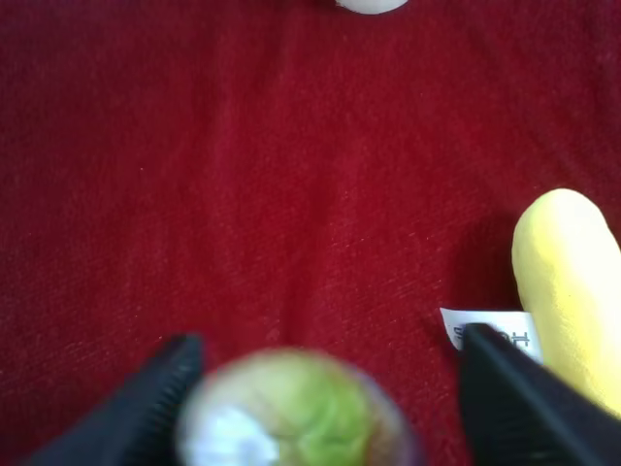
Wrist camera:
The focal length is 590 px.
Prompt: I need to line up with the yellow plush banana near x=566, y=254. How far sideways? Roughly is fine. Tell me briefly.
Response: About 9 centimeters to the right.

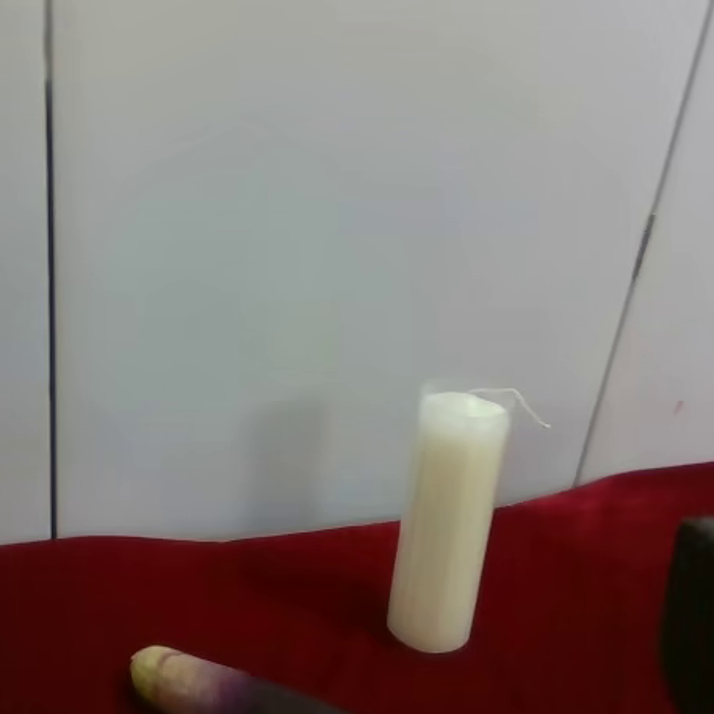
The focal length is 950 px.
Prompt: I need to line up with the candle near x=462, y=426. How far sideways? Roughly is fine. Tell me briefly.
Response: About 11 centimeters to the right.

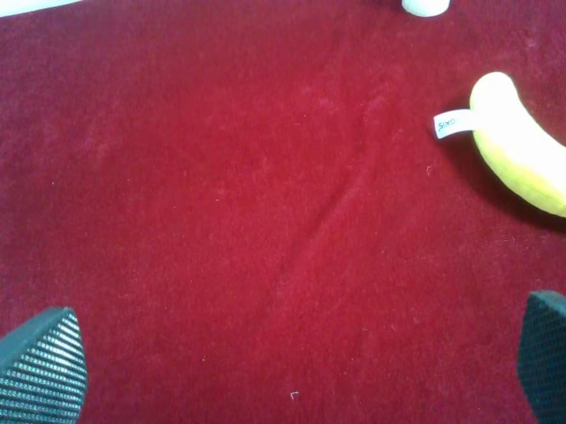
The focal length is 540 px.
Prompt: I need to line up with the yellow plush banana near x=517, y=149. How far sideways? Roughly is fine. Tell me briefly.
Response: About 18 centimeters to the right.

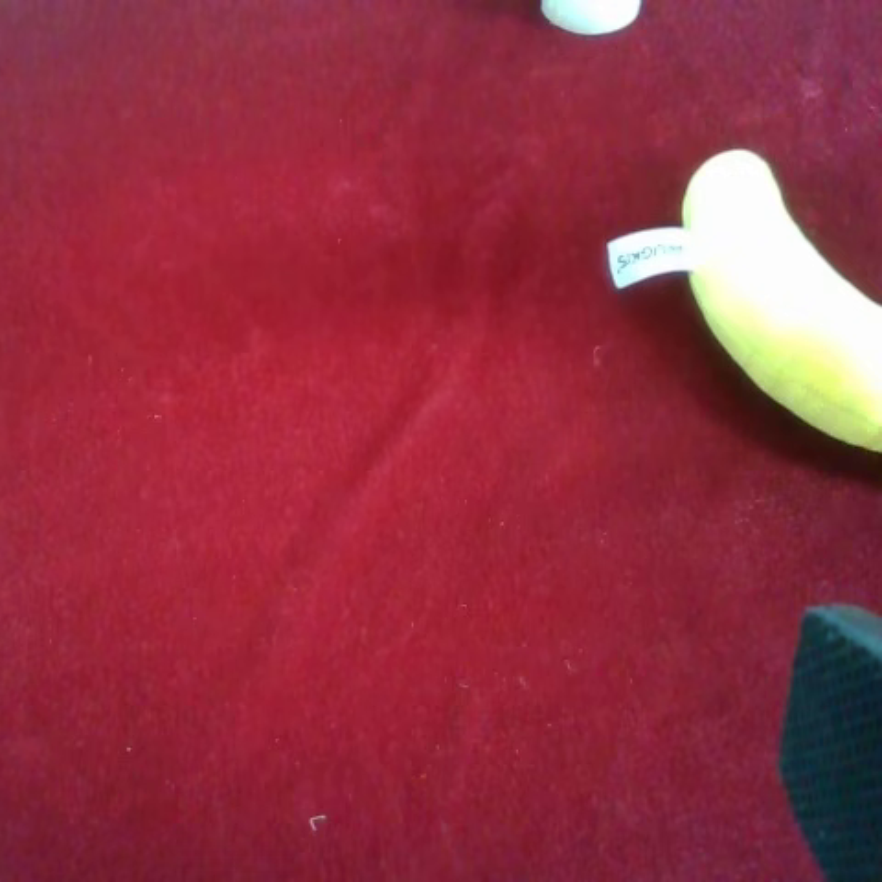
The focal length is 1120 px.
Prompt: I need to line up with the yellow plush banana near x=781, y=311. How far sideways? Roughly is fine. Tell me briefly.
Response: About 18 centimeters to the right.

